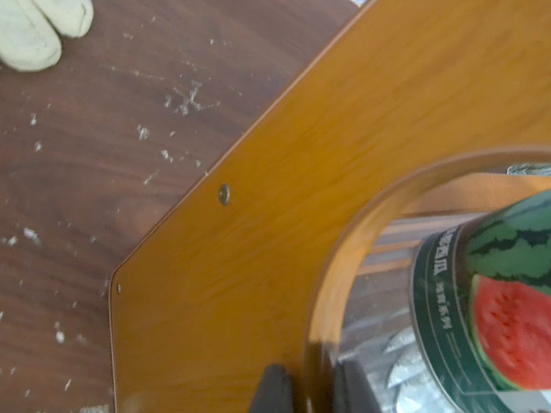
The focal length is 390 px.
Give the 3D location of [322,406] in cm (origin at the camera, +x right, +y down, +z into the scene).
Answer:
(1.1, 4.0, 8.9)

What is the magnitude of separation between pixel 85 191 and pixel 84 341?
0.08 meters

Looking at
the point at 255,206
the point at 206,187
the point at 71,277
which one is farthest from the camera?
the point at 71,277

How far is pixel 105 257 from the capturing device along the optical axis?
25.2 cm

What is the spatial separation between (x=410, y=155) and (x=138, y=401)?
17.8cm

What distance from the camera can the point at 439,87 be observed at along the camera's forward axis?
2.68 inches

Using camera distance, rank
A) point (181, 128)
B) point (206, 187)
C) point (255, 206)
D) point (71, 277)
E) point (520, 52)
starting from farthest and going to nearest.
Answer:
point (181, 128) → point (71, 277) → point (206, 187) → point (255, 206) → point (520, 52)

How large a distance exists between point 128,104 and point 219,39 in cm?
11.6

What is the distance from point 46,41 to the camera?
0.26 m

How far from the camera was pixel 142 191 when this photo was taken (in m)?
0.28

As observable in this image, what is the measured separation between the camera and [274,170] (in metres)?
0.10

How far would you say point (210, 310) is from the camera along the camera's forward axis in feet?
0.44

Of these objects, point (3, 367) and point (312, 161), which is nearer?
point (312, 161)

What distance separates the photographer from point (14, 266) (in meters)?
0.23

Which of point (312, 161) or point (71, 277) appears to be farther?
point (71, 277)

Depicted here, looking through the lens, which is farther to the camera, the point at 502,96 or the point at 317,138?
the point at 317,138

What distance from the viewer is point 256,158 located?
0.362 feet

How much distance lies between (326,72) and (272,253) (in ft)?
0.15

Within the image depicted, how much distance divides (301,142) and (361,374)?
0.169 ft

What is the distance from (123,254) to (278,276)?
0.18m

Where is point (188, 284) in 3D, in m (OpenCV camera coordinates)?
(-0.031, 0.026, 0.148)

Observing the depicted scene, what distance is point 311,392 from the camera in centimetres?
9.0

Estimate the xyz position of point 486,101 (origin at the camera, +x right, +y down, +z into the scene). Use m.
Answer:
(0.036, -0.017, 0.062)
